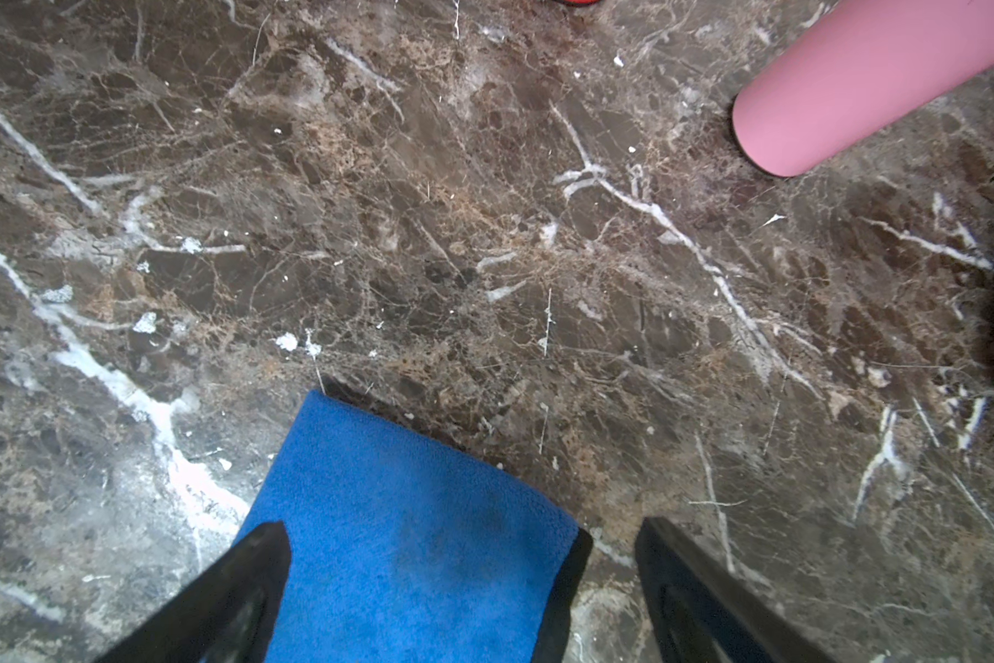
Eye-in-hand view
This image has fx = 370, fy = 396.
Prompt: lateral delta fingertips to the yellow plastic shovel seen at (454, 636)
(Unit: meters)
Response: I don't see any yellow plastic shovel in this image.

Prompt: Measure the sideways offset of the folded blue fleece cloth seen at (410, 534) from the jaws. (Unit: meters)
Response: left by 0.024 m

